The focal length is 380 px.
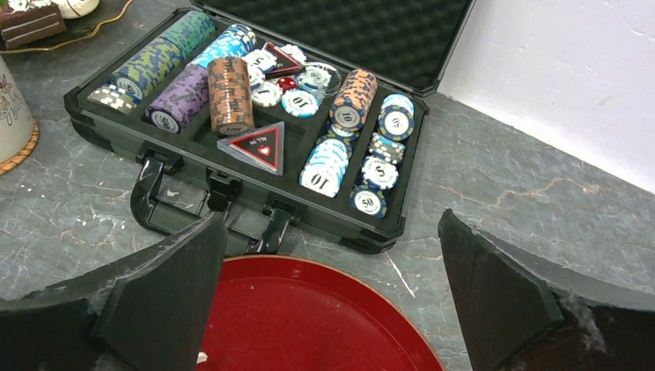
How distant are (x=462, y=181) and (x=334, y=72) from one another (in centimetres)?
20.7

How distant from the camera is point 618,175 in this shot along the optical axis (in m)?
0.556

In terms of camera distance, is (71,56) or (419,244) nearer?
(419,244)

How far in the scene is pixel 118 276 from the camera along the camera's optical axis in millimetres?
86

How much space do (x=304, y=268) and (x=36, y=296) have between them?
0.881ft

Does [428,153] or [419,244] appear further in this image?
[428,153]

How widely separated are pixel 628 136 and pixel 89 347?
2.203 ft

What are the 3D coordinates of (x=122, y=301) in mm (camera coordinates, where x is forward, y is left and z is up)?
(79, 42, -24)

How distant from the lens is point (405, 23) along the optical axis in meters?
0.461

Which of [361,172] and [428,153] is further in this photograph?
[428,153]

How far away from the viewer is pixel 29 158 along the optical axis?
360 mm

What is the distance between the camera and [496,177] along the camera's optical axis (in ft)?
1.612

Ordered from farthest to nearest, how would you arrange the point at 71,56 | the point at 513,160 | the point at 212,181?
the point at 513,160, the point at 71,56, the point at 212,181

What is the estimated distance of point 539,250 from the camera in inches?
17.16

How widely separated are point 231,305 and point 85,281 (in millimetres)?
250

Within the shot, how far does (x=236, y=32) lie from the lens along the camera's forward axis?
0.433 m

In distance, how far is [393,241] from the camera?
0.352 meters

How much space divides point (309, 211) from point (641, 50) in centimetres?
46.5

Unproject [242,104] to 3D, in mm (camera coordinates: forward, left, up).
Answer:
(356, 79, 76)

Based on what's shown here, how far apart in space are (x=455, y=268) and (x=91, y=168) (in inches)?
14.29

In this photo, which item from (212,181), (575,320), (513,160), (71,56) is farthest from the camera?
(513,160)

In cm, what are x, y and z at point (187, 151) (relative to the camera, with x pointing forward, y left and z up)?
(34.1, 12.5, 3.1)

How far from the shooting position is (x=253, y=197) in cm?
35.1
